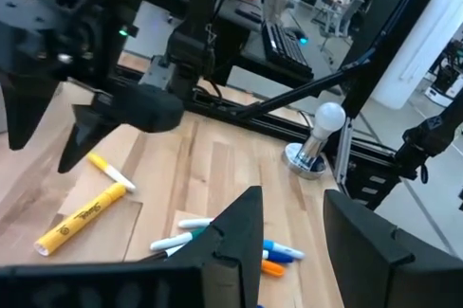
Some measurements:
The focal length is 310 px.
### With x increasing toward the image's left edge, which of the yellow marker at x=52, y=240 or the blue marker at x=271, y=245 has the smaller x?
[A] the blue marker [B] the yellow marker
[A] the blue marker

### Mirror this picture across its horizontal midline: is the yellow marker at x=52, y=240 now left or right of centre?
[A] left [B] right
[A] left

